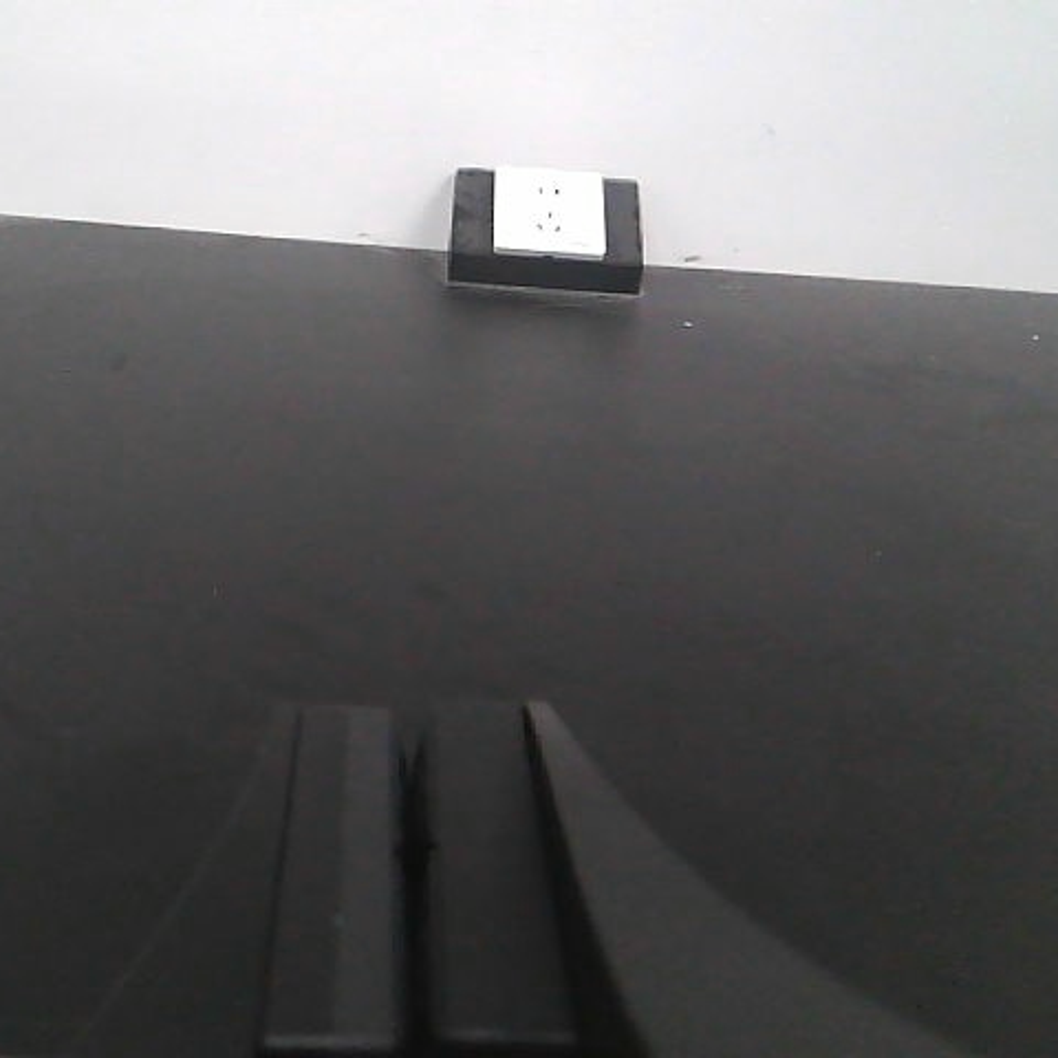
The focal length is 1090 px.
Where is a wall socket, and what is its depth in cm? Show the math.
Pixel: (549, 210)
Endpoints: (494, 213), (605, 213)
Size in pixels = 605 − 494 = 111 px
Actual size ≈ 8.3 cm
Distance from the camera = focal length × actual size ÷ size in pixels = 1090 × 8.3 ÷ 111 = 81.5 cm
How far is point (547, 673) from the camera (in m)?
0.398
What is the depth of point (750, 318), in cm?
76.7
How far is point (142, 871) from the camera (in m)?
0.303
